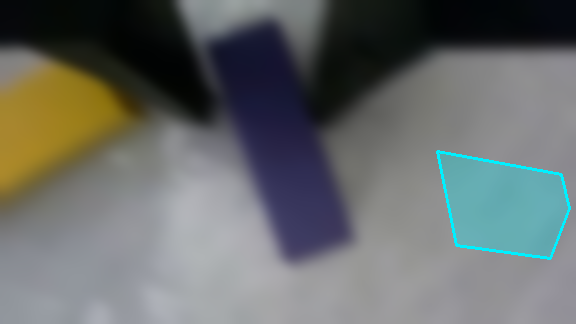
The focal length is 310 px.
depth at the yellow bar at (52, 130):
8.7 cm.
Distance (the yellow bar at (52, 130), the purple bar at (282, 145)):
6.5 cm.
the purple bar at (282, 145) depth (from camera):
8.6 cm.
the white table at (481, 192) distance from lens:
10.0 cm.
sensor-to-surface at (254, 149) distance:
8.6 cm.
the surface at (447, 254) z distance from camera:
10.1 cm.
